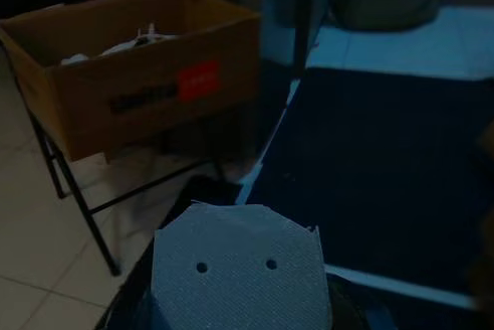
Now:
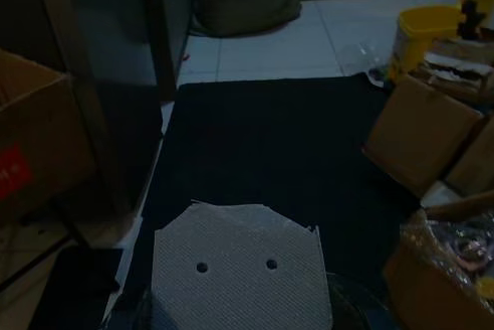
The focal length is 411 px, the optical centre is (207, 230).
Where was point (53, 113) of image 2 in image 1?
[246, 40]
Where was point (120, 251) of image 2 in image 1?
[241, 186]
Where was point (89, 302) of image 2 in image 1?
hidden
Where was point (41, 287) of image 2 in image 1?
[173, 200]
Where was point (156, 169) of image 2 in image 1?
[278, 130]
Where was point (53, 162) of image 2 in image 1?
[233, 80]
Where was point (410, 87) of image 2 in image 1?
out of view
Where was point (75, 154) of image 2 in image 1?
[248, 79]
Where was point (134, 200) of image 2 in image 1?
[258, 149]
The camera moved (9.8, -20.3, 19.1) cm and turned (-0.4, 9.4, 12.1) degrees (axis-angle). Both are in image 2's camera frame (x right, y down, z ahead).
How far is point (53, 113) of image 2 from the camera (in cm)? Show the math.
In image 1: (246, 40)
Lens distortion: small
Corrected for the turn = (246, 40) rotated by (0.4, -9.4, -12.1) degrees = (138, 39)
Parallax in x = 138 - 53 = 85 px
Pixels from centre = 138 - 207 = -69 px
Depth = (focal length × move right - pixels from centre × move ahead) / parallax = (411 × 9.8 - (-69) × 19.1) / 85 = (4027.8 - (-1317.9)) / 85 = 5345.7 / 85 = 62.9 cm
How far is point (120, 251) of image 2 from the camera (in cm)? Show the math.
In image 1: (241, 186)
Lens distortion: small
Corrected for the turn = (241, 186) rotated by (0.4, -9.4, -12.1) degrees = (164, 184)
Parallax in y = 184 - 251 = -67 px
Pixels from centre = 184 - 230 = -46 px
Depth = (focal length × move down - pixels from centre × move ahead) / parallax = (411 × (-20.3) - (-46) × 19.1) / (-67) = (-8343.3 - (-878.6)) / (-67) = -7464.7 / (-67) = 111.4 cm
